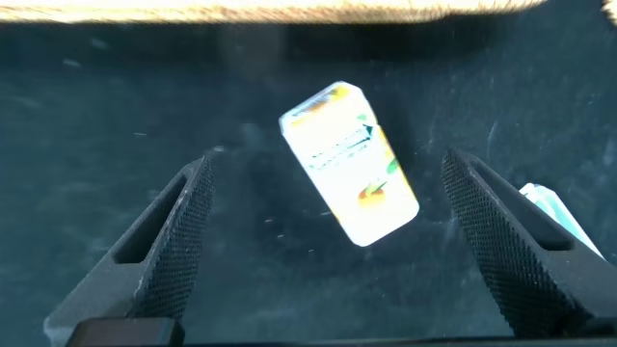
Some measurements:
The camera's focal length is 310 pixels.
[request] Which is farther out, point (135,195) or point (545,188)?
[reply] It would be point (545,188).
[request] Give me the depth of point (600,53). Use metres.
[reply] Maybe 0.191 meters.
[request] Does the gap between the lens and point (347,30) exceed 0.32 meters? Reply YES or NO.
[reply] NO
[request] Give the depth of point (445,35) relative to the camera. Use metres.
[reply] 0.174 meters from the camera.
